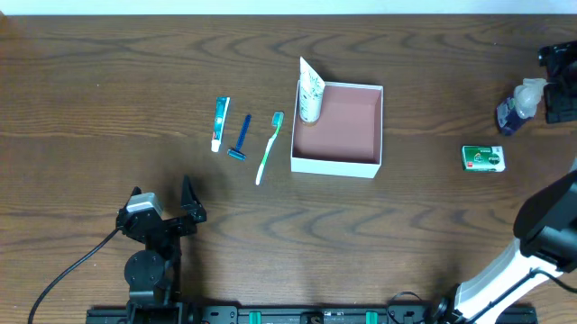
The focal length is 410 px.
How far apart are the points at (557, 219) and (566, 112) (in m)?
0.348
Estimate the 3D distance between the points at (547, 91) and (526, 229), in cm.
33.9
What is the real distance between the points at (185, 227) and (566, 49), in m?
0.739
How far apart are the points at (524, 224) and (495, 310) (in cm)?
18.1
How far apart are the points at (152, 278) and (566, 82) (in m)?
0.719
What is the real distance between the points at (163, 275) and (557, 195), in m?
0.522
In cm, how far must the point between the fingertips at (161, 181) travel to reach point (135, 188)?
4.8
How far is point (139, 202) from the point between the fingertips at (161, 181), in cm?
5.6
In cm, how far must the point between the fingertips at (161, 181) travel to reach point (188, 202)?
9.6
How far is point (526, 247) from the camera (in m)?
0.521
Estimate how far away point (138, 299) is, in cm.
57.7
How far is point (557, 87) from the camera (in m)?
0.703
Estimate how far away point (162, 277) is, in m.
0.595
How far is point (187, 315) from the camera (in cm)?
69.9
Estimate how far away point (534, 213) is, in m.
0.513
